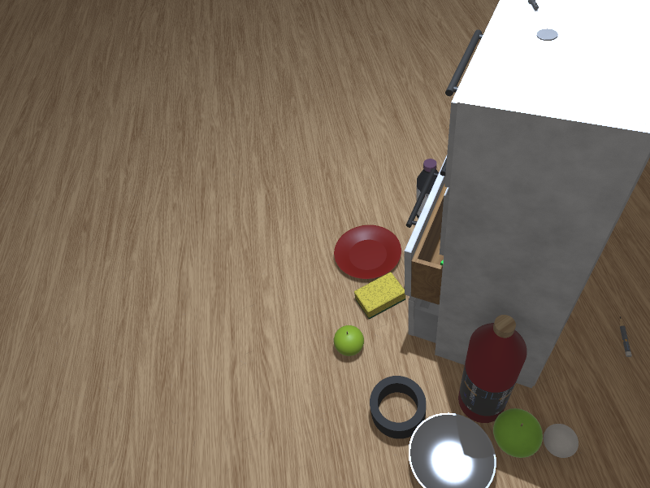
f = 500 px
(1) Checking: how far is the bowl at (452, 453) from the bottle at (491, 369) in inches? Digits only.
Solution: 9.7
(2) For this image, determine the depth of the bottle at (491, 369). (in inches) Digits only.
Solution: 30.4
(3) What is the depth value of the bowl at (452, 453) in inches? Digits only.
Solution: 36.4
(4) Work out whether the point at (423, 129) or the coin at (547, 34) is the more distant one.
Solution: point at (423, 129)
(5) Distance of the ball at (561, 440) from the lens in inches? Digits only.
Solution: 34.1
